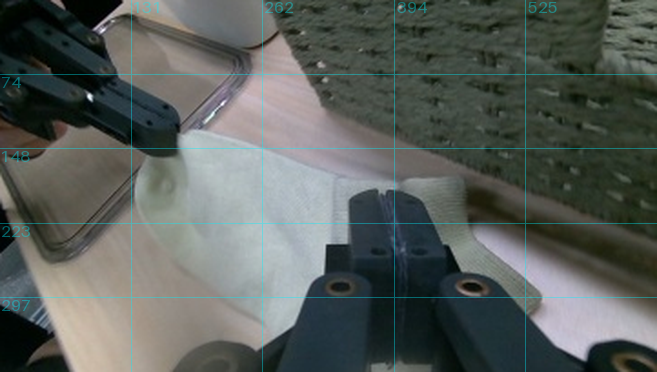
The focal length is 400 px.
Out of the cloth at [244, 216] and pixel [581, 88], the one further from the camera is the cloth at [244, 216].
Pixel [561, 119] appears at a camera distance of 4.8 inches.
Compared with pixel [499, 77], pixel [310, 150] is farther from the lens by 4.1 inches.
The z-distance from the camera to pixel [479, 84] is 5.4 inches.
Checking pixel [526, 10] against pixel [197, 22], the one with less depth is pixel [526, 10].
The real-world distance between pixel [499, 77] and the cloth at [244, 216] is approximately 4.6 inches.
